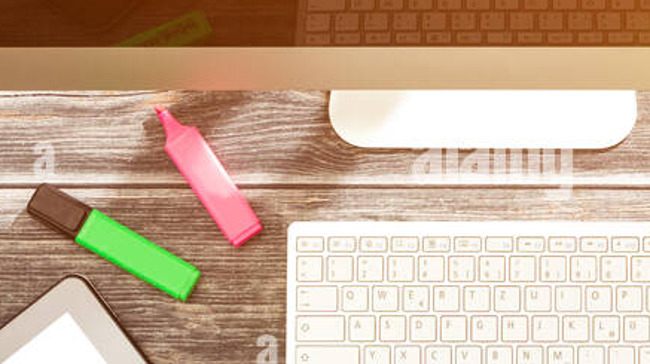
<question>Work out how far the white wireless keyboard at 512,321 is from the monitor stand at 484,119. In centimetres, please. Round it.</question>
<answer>around 13 cm</answer>
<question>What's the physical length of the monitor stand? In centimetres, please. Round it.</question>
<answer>around 19 cm</answer>
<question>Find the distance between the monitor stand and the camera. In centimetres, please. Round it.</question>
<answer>around 94 cm</answer>
